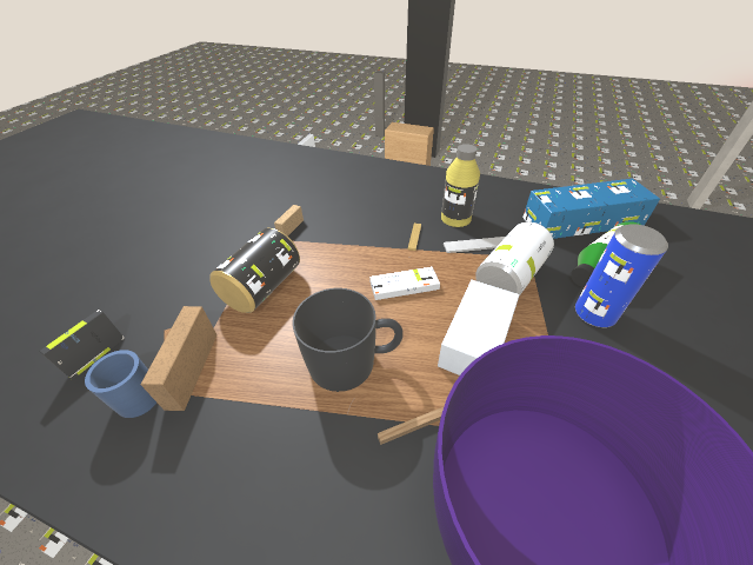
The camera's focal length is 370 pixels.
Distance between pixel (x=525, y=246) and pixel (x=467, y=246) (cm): 11.3
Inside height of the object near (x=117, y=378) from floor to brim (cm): 5.4
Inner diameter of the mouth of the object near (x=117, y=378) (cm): 4.2
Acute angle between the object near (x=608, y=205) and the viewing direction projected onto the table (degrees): 80
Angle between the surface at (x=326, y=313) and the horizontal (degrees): 87
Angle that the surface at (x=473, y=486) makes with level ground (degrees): 0
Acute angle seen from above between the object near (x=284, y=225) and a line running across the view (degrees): 66
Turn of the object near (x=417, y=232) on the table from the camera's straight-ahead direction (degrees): 14
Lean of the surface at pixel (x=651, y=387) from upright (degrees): 1
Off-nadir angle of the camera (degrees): 45
